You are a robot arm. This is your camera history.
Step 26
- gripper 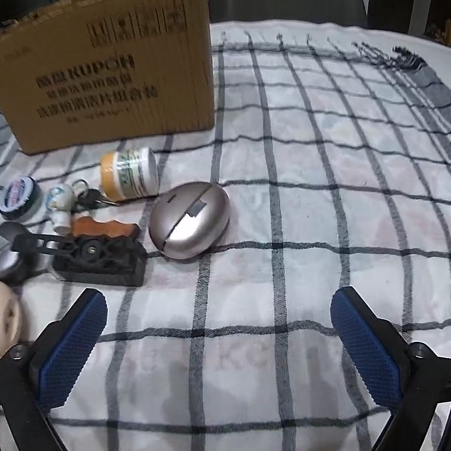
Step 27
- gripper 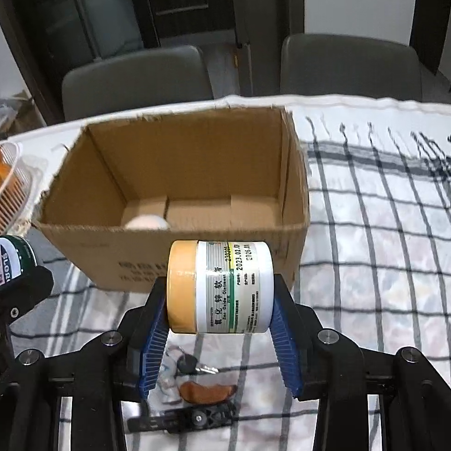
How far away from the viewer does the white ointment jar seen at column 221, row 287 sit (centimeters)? Somewhere near 9.9 centimeters.
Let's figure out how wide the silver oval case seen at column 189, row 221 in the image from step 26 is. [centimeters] Best guess: 5.9 centimeters.
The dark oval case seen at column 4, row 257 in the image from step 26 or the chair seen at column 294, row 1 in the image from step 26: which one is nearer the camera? Should be the dark oval case.
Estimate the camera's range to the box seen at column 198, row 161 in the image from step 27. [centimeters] That's 33.6 centimeters.
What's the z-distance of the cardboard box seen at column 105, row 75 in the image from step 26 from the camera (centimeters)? The camera is 21.7 centimeters from the cardboard box seen at column 105, row 75 in the image from step 26.
